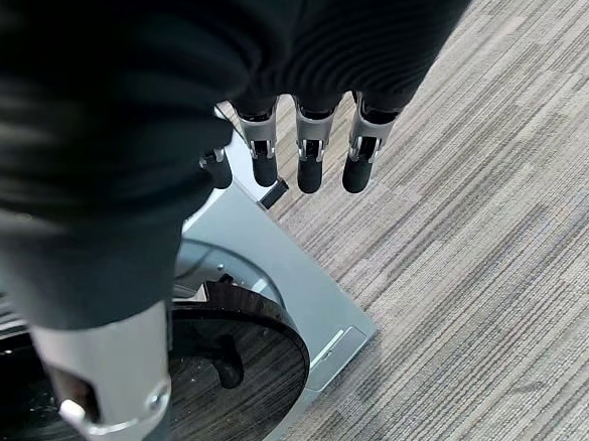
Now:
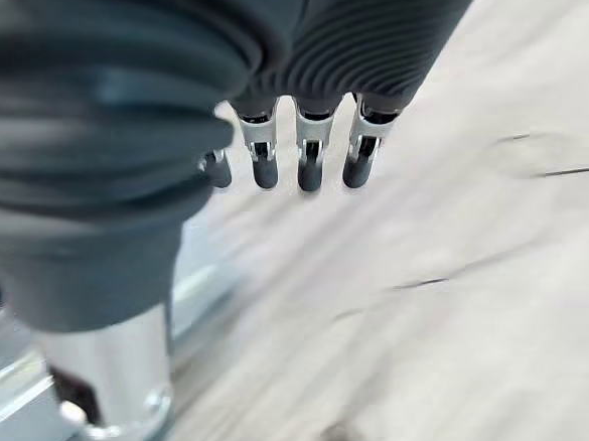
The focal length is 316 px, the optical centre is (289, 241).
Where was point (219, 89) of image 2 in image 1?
on the gripper
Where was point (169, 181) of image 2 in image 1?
on the gripper
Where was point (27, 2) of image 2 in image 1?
on the gripper
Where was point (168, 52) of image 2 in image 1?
on the gripper
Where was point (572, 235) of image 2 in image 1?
out of view
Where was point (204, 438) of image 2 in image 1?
out of view
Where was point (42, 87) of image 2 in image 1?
on the gripper
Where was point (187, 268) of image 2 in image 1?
hidden
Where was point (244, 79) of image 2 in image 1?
on the gripper
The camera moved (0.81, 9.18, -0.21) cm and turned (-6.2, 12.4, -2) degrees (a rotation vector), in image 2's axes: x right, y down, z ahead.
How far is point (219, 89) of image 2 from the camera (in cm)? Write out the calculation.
Same point in image 1: it moves with the camera, so can't triangulate
Depth ≈ 5.9 cm
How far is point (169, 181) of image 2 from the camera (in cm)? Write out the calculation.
Same point in image 1: it moves with the camera, so can't triangulate
Depth ≈ 5.7 cm
